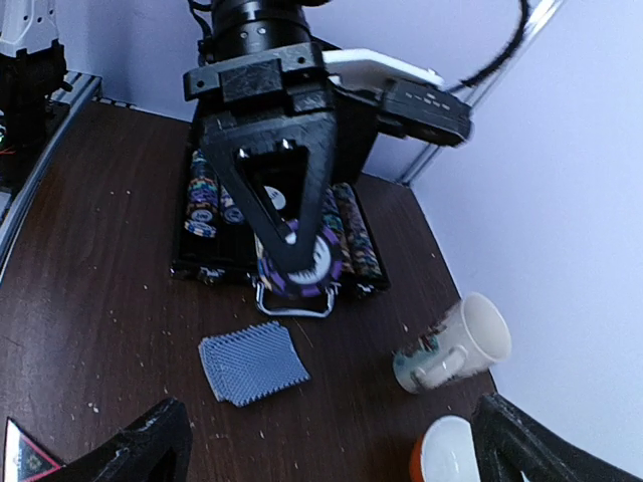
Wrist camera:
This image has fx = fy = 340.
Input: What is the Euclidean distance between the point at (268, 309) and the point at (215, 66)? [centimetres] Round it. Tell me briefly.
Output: I'd say 30 centimeters.
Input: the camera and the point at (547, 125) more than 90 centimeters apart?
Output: nope
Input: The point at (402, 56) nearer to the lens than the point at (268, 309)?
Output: nope
